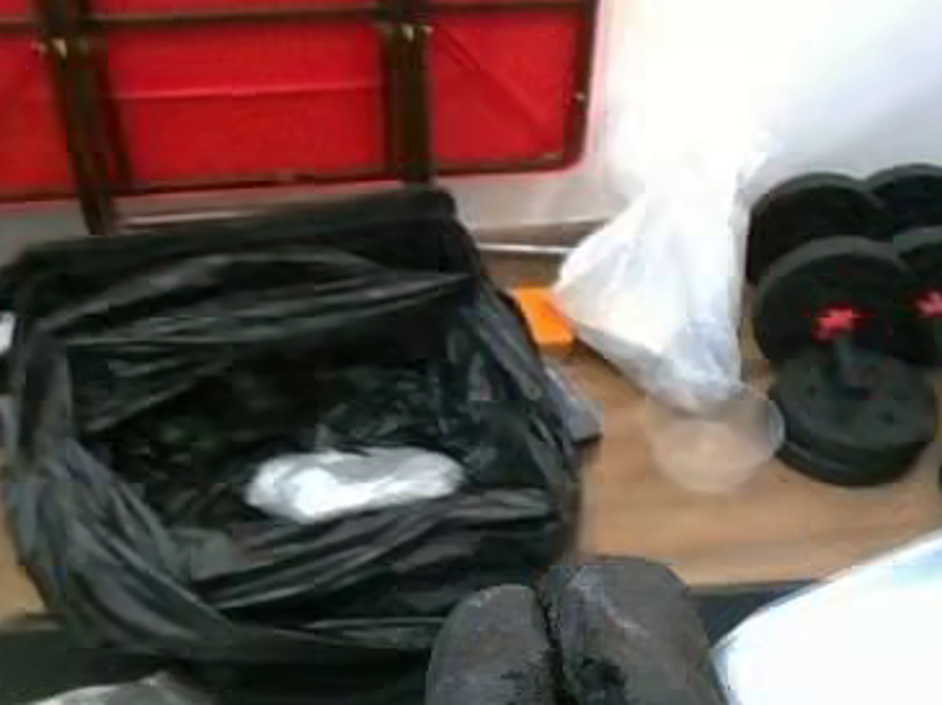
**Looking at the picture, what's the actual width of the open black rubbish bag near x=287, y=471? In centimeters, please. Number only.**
50

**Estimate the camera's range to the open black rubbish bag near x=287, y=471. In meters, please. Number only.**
1.04

